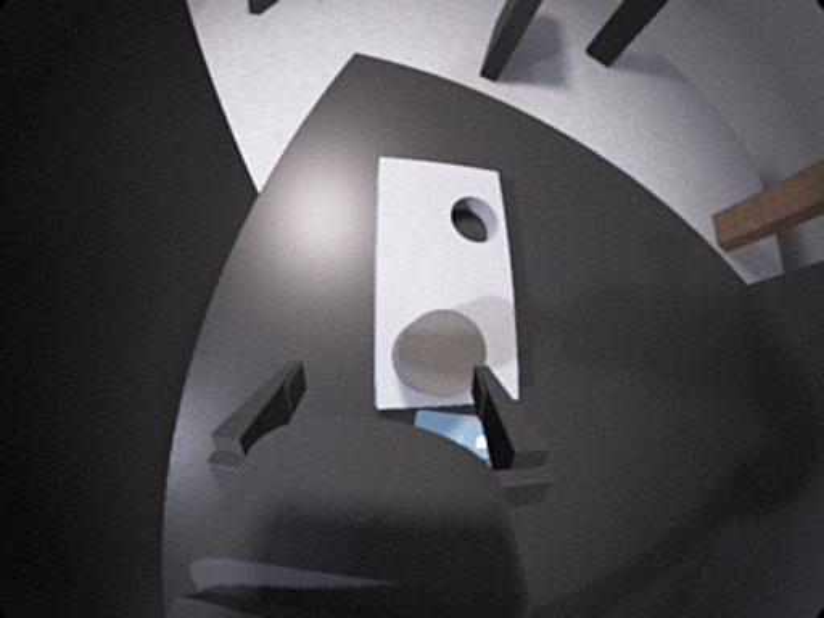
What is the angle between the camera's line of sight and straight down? 15°
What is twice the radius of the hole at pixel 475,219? 0.04 metres
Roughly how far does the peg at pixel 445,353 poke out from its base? 0.04 metres
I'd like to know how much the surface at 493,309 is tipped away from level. 0°
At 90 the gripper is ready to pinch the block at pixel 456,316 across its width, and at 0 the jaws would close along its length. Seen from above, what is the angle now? 88°
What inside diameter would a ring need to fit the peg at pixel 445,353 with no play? 0.05 metres
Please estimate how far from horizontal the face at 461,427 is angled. 0°
